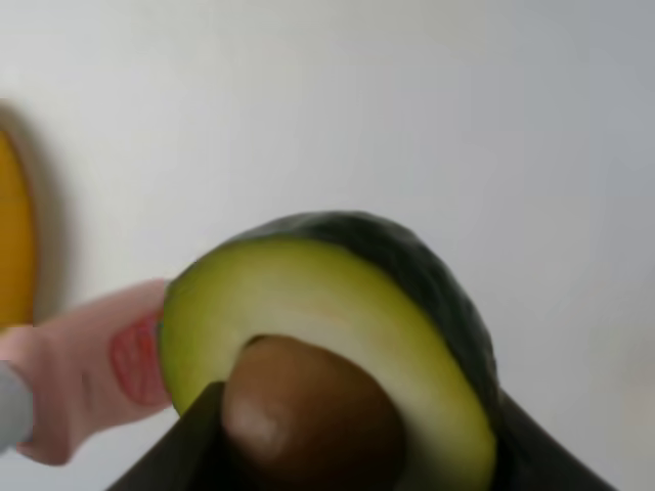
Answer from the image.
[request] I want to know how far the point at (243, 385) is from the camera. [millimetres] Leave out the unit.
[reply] 90
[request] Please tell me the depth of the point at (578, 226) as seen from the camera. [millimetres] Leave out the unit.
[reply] 188
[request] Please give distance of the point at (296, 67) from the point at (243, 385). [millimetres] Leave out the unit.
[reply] 146
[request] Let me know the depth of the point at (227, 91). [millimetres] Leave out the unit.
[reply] 224
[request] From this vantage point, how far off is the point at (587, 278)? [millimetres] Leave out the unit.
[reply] 191
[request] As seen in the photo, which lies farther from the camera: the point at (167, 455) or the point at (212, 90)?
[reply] point at (212, 90)
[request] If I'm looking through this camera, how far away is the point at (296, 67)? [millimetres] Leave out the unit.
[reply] 211
